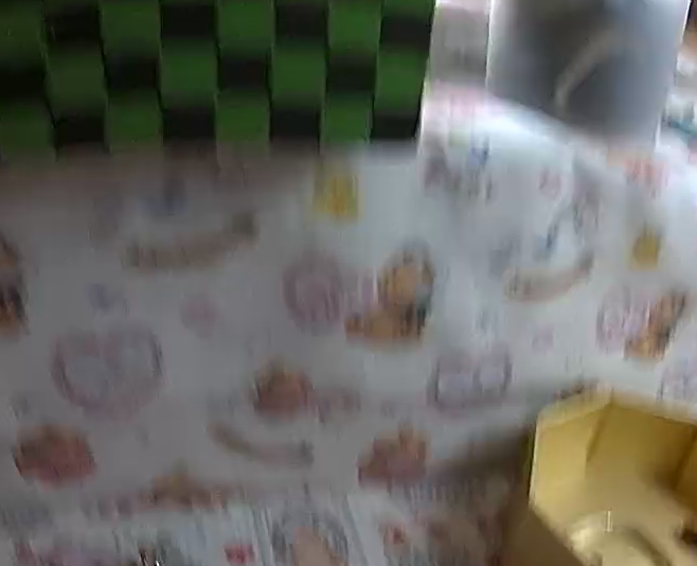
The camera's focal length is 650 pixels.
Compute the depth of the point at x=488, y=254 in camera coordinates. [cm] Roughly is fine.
Maybe 22cm.
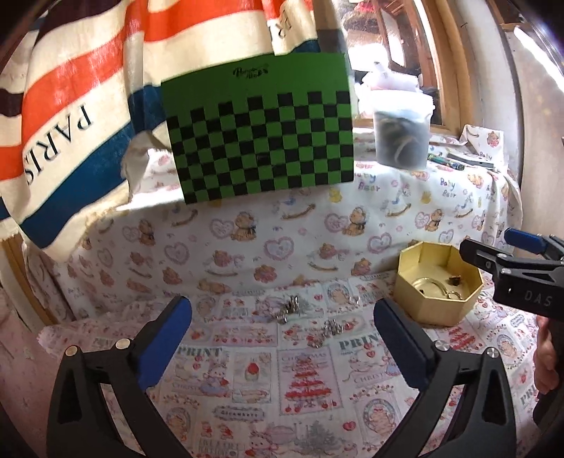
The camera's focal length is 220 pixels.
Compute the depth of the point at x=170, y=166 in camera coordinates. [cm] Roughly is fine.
Maybe 31cm.
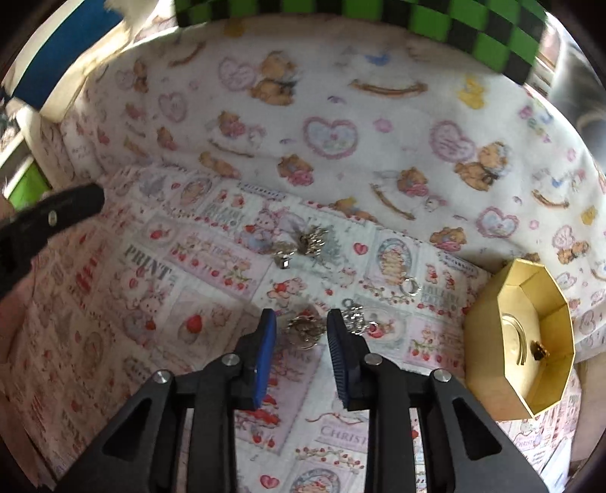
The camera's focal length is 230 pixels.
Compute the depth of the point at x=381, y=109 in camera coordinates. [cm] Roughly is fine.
Maybe 10cm.
